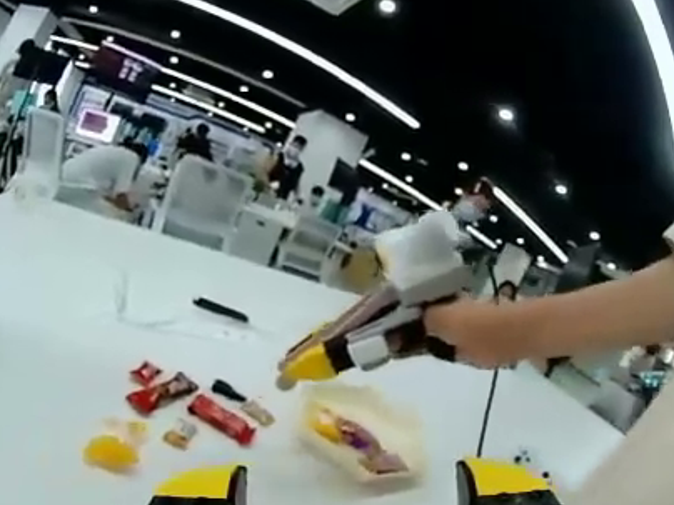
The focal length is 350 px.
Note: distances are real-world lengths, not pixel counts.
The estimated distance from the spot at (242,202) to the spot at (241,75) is 4.09 m.
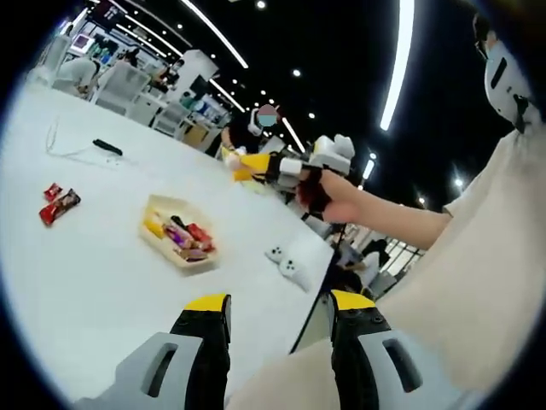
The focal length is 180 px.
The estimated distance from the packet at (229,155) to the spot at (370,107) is 3.44 m.
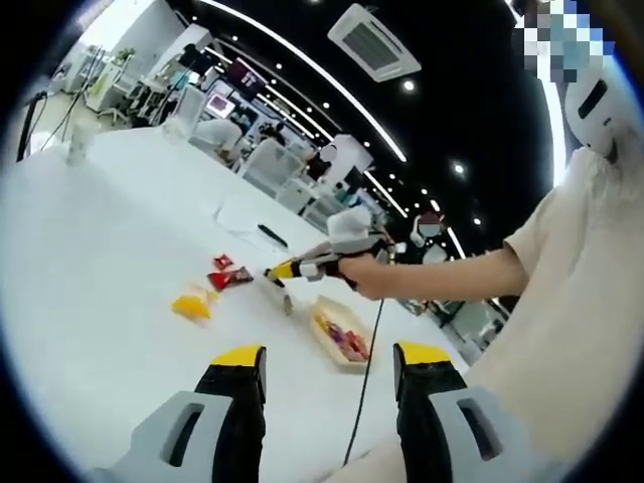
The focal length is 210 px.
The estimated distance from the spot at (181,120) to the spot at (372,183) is 4.54 m.
